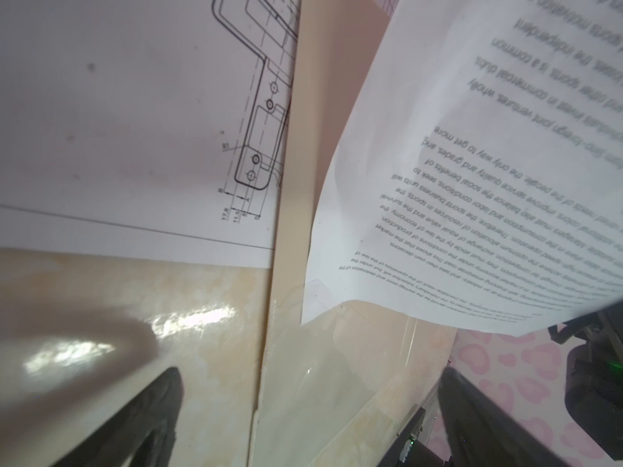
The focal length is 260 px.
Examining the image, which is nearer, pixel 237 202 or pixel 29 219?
pixel 29 219

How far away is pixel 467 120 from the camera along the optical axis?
111 mm

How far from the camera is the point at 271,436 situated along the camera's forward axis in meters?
0.17

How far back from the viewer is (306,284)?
156 millimetres

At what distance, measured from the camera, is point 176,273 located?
100 mm

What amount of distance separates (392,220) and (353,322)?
97 mm

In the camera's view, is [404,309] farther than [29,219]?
Yes

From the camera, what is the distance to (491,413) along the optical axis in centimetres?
7.0

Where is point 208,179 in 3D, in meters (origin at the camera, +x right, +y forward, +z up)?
(-0.039, 0.099, 0.019)

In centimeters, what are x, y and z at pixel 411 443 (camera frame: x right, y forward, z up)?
(17.2, 45.3, -33.8)

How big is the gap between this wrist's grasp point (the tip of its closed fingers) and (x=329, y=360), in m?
0.12

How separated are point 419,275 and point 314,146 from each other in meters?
0.11

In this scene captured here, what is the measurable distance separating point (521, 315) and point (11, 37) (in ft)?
0.83

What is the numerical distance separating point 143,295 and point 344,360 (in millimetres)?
175

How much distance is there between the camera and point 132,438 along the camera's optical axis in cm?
6.9

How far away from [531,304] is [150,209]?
0.21 metres

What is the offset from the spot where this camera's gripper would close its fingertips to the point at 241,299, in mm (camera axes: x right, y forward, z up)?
(-32, 32, 21)

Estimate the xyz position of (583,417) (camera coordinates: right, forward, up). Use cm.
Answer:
(24.5, 23.7, -15.5)

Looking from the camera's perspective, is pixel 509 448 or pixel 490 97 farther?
pixel 490 97

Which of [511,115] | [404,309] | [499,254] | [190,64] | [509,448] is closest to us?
[509,448]

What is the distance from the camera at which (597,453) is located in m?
0.55

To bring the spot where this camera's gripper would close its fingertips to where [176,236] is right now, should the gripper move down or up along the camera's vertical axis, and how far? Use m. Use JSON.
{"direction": "up", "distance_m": 0.050}

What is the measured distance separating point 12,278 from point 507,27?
0.553ft

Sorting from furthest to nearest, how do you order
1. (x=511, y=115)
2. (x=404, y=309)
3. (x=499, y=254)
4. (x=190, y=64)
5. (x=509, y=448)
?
(x=404, y=309) > (x=499, y=254) > (x=511, y=115) > (x=190, y=64) > (x=509, y=448)

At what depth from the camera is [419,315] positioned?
0.691ft

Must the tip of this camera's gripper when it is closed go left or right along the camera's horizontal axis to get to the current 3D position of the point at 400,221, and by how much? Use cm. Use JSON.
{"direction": "right", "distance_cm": 5.4}

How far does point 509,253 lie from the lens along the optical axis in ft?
0.46
